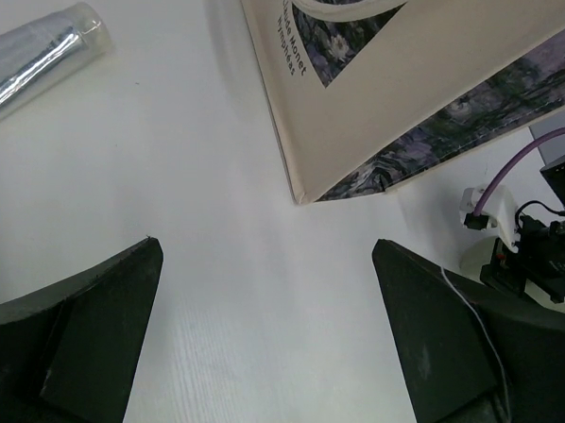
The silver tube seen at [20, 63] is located 31.9 cm from the end effector's fingertips.
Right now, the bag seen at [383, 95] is 22.3 cm from the gripper tips.
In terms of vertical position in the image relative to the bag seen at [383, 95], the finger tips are further down.
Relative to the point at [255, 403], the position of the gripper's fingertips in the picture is higher.
